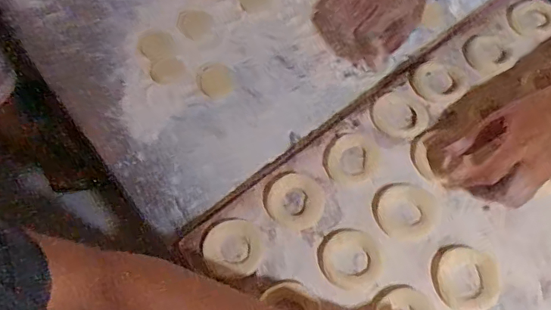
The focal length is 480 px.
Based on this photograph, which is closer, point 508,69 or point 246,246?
point 246,246

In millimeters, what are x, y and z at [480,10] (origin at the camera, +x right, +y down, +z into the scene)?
(299, -211, 697)

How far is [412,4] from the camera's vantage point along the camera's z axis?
2.043ft

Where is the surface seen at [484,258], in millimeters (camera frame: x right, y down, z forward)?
(227, 113, 521)

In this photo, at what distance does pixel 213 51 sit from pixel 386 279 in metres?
0.366

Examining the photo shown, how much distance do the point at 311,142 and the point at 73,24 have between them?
380 millimetres

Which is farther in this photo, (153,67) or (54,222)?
(153,67)

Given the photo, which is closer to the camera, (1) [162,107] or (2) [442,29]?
(1) [162,107]

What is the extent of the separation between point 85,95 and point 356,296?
0.425 metres

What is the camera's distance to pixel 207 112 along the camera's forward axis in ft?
2.015

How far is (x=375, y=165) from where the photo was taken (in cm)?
56.7

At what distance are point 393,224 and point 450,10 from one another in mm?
360

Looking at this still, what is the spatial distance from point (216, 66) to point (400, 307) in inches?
14.80

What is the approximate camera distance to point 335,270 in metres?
0.521

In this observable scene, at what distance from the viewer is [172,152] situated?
0.592 m

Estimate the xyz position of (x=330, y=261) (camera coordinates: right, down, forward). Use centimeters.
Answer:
(6.0, 11.7, 52.5)

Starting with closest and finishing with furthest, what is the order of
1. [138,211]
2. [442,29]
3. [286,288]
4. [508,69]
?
1. [286,288]
2. [138,211]
3. [508,69]
4. [442,29]

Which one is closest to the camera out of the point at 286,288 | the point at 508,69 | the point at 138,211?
the point at 286,288

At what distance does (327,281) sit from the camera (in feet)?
1.691

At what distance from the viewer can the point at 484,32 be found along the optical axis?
65.1cm

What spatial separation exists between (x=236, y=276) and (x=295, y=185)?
0.121 m

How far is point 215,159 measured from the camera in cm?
59.2

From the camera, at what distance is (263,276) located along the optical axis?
20.19 inches
